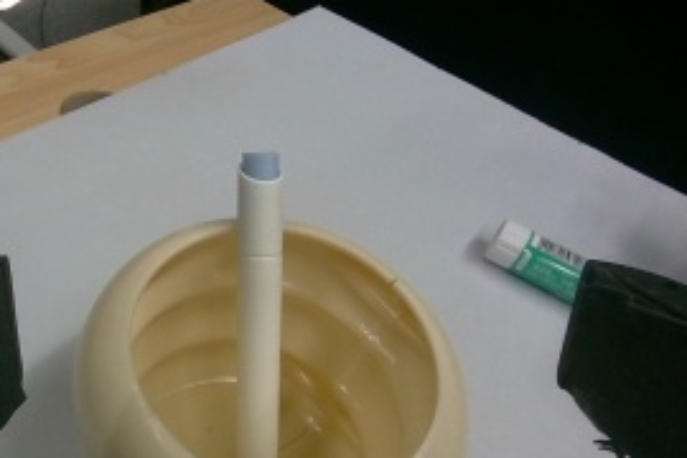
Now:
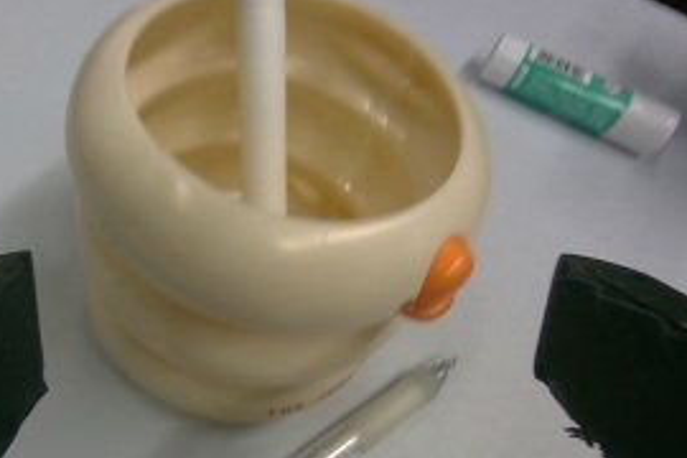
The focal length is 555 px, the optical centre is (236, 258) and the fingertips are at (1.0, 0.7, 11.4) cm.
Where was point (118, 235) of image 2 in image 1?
out of view
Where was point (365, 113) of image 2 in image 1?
[359, 329]
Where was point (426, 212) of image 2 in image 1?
out of view
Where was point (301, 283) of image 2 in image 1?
out of view
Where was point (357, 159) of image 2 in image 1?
[352, 366]
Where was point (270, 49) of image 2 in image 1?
[268, 294]
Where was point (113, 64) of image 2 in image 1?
[126, 303]
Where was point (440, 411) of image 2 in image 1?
out of view
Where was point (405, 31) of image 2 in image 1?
[393, 276]
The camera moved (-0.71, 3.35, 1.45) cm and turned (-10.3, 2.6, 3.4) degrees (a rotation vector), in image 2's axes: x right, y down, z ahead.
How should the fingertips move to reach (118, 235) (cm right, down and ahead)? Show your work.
In image 1: out of view, so can't triangulate
Depth by eye ≈ 11.4 cm
Right of the camera = (x − centre x) × depth / focal length = (118 − 236) × 11.4 / 555 = -2.4 cm
Down from the camera = (y − centre y) × depth / focal length = (235 − 258) × 11.4 / 555 = -0.5 cm
Offset = (right, down, depth) − fingertips = (-2.4, -0.5, 11.4) − (1.0, 0.7, 11.4) = (-3.4, -1.2, 0.0) cm
Between the fingers? maybe
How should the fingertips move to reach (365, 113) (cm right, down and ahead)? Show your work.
In image 1: (359, 329)
Lens distortion: small
Without the rotation = (359, 329) rotated by (10.3, -2.6, -3.4) degrees = (333, 222)
Disparity in y = 222 − 113 = 109 px
Pixels from centre = 222 − 258 = -36 px
Depth = (focal length × move down − pixels from centre × move ahead) / disparity = (555 × 3.35 − (-36) × 1.45) / 109 = (1859.25 − (-52.2)) / 109 = 1911.45 / 109 = 17.5 cm
Right of the camera = (x − centre x) × depth / focal length = (365 − 236) × 17.5 / 555 = 4.1 cm
Down from the camera = (y − centre y) × depth / focal length = (113 − 258) × 17.5 / 555 = -4.6 cm
Offset = (right, down, depth) − fingertips = (4.1, -4.6, 17.5) − (1.0, 0.7, 11.4) = (3.1, -5.3, 6.1) cm
Between the fingers? no
